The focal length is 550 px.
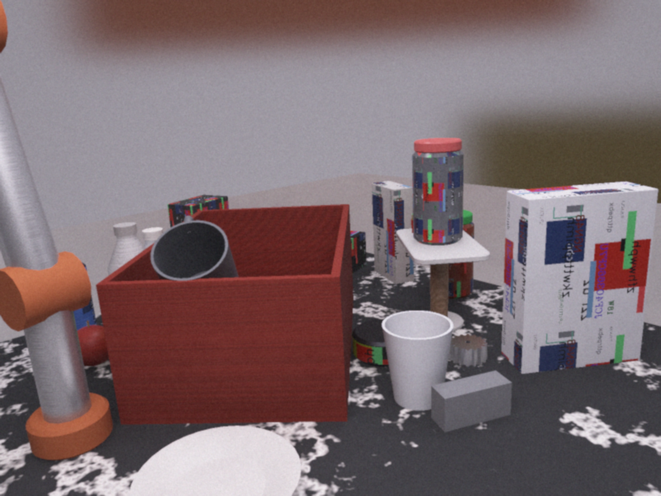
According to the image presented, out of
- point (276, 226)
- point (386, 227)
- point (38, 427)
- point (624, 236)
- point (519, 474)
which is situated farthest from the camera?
point (386, 227)

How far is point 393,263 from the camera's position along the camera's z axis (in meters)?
1.026

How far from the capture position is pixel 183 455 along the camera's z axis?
0.550m

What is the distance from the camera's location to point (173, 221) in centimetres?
98.0

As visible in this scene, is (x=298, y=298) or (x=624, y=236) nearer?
(x=298, y=298)

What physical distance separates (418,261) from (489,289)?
0.984 feet

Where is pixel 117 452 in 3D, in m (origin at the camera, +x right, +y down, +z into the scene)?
(-0.225, 0.216, 0.579)

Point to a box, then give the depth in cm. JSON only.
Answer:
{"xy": [386, 225], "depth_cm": 103.2}

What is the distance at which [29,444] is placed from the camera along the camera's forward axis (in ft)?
1.976

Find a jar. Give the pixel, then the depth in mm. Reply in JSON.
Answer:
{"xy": [438, 191], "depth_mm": 762}

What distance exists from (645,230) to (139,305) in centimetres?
59.2

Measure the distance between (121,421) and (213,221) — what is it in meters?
0.400

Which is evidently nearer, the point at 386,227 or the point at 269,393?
the point at 269,393

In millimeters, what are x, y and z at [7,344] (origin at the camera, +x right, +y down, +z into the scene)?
(-509, 152, 864)

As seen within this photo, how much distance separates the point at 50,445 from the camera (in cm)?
56.3

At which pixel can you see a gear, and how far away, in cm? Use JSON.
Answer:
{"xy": [468, 350], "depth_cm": 71.0}

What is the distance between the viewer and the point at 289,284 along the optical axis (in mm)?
571

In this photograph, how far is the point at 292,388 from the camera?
0.604 metres

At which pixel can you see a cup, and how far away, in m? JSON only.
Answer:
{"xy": [416, 355], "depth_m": 0.595}

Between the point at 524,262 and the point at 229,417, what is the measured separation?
38.8 cm

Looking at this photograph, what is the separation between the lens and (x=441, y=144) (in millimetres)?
747
